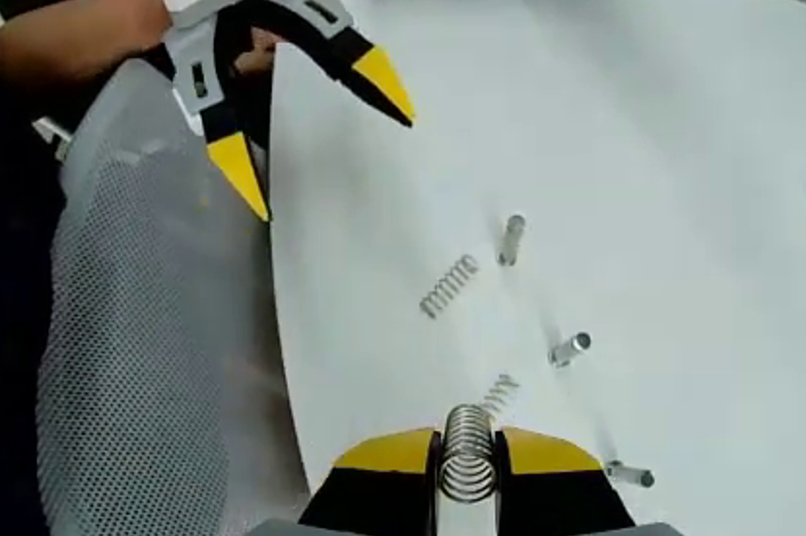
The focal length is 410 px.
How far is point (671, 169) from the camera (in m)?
0.358
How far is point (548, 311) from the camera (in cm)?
30.0
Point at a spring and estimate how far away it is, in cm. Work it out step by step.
Location: (457, 278)
Opposite edges: (425, 313), (473, 257)
Size in the image = √((473 - 425)² + (313 - 257)²) = 74 px
True size ≈ 5.7 cm
Depth = focal length × true size / size in the image = 410 × 5.7 / 74 = 31.6 cm
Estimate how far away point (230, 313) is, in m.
0.288
